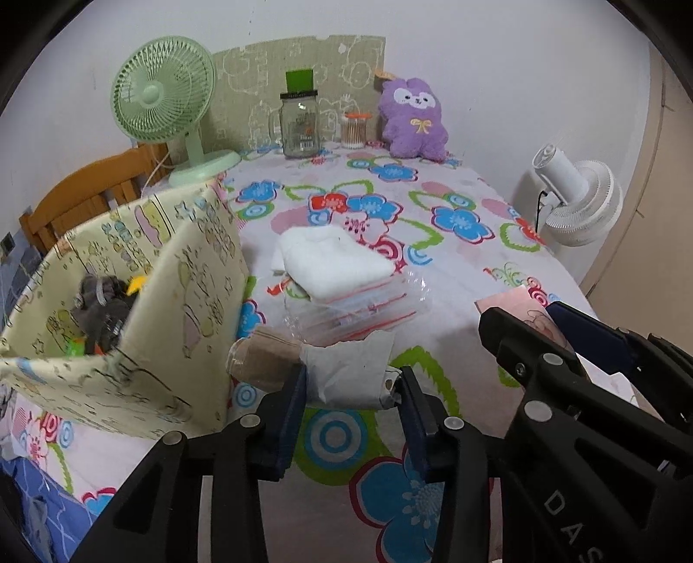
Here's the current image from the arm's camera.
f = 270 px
The camera is separated from pixel (451, 430) by 69 mm.
The real-world distance between pixel (264, 499) and pixel (208, 154) is approximately 672 mm.
Relative to the camera, pixel (264, 499) sits at a depth of 112 mm.
